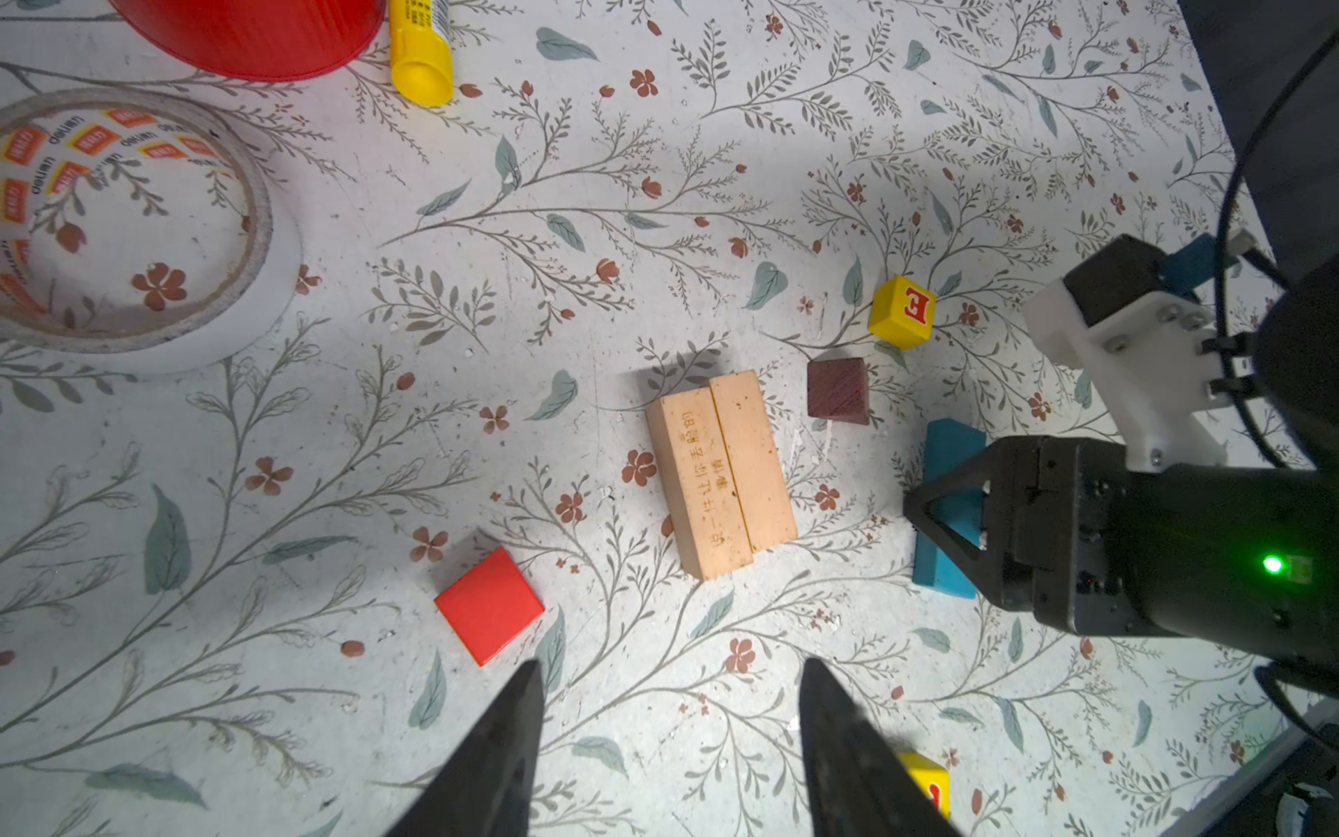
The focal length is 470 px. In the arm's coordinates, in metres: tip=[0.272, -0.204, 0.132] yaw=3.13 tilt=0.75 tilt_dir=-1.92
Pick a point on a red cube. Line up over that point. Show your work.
Red cube: pixel (490, 605)
Where the gripper would land: (585, 609)
Error right in the picture ≈ -0.039 m
Error up in the picture ≈ 0.005 m
Picture right, in the arm's axes = (cos(yaw), sin(yaw)) = (cos(3.13), sin(3.13)) = (-1.000, 0.012)
Picture up, in the arm's axes = (-sin(yaw), cos(yaw)) = (-0.012, -1.000)
Move = error right · picture right + error up · picture up = -0.039 · (-1.000, 0.012) + 0.005 · (-0.012, -1.000) = (0.039, -0.005) m
Target = tip + move = (0.272, -0.204) + (0.039, -0.005) = (0.311, -0.209) m
Distance to move = √(0.039² + (-0.005)²) = 0.039 m
Lined up before moving (within 0.02 m)? 0.039 ≥ 0.02, so no
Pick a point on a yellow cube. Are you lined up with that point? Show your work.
Yellow cube: pixel (904, 303)
Where the gripper would land: (585, 609)
Error right in the picture ≈ 0.172 m
Error up in the picture ≈ 0.148 m
Picture right, in the arm's axes = (cos(yaw), sin(yaw)) = (cos(3.13), sin(3.13)) = (-1.000, 0.012)
Picture up, in the arm's axes = (-sin(yaw), cos(yaw)) = (-0.012, -1.000)
Move = error right · picture right + error up · picture up = 0.172 · (-1.000, 0.012) + 0.148 · (-0.012, -1.000) = (-0.174, -0.146) m
Target = tip + move = (0.272, -0.204) + (-0.174, -0.146) = (0.098, -0.350) m
Distance to move = √((-0.174)² + (-0.146)²) = 0.227 m
Lined up (within 0.02 m)? 0.227 ≥ 0.02, so no
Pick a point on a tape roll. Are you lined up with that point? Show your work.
Tape roll: pixel (150, 245)
Where the gripper would land: (585, 609)
Error right in the picture ≈ -0.172 m
Error up in the picture ≈ 0.132 m
Picture right, in the arm's axes = (cos(yaw), sin(yaw)) = (cos(3.13), sin(3.13)) = (-1.000, 0.012)
Picture up, in the arm's axes = (-sin(yaw), cos(yaw)) = (-0.012, -1.000)
Move = error right · picture right + error up · picture up = -0.172 · (-1.000, 0.012) + 0.132 · (-0.012, -1.000) = (0.170, -0.134) m
Target = tip + move = (0.272, -0.204) + (0.170, -0.134) = (0.442, -0.338) m
Distance to move = √(0.170² + (-0.134)²) = 0.216 m
Lined up (within 0.02 m)? 0.216 ≥ 0.02, so no
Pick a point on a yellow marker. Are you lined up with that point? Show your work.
Yellow marker: pixel (420, 54)
Where the gripper would land: (585, 609)
Error right in the picture ≈ -0.082 m
Error up in the picture ≈ 0.219 m
Picture right, in the arm's axes = (cos(yaw), sin(yaw)) = (cos(3.13), sin(3.13)) = (-1.000, 0.012)
Picture up, in the arm's axes = (-sin(yaw), cos(yaw)) = (-0.012, -1.000)
Move = error right · picture right + error up · picture up = -0.082 · (-1.000, 0.012) + 0.219 · (-0.012, -1.000) = (0.079, -0.220) m
Target = tip + move = (0.272, -0.204) + (0.079, -0.220) = (0.351, -0.424) m
Distance to move = √(0.079² + (-0.220)²) = 0.234 m
Lined up (within 0.02 m)? 0.234 ≥ 0.02, so no
